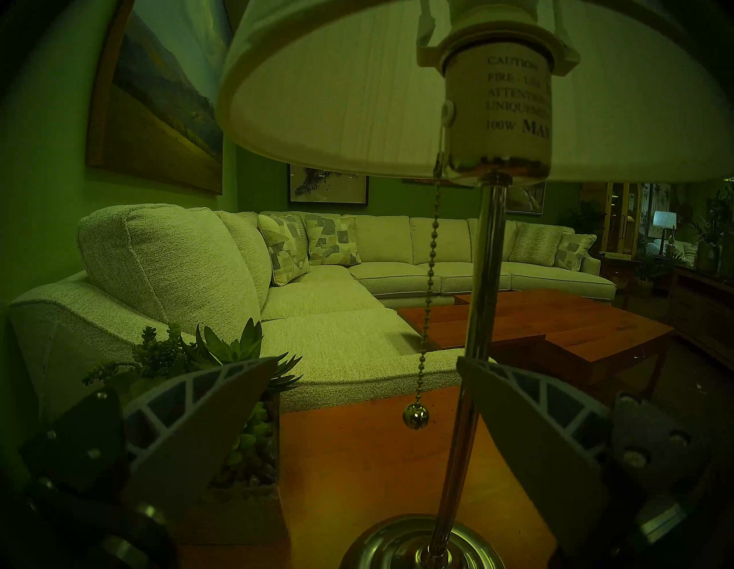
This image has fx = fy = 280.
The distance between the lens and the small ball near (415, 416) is 13.9cm.
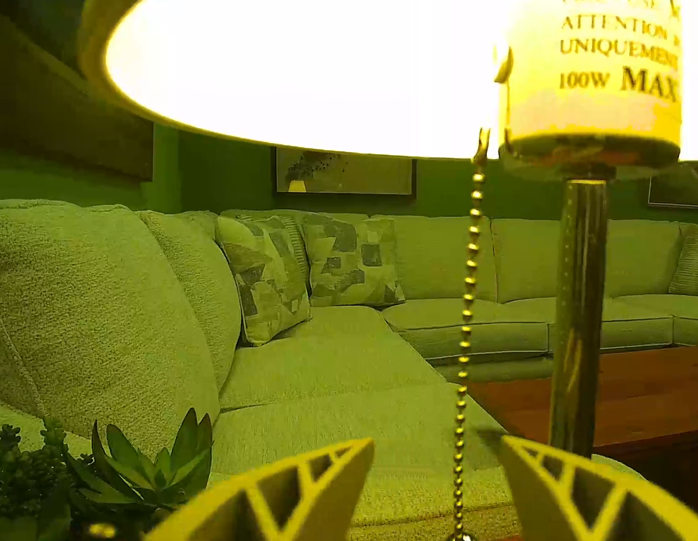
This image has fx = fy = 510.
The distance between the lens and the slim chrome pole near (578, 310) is 11.9cm.
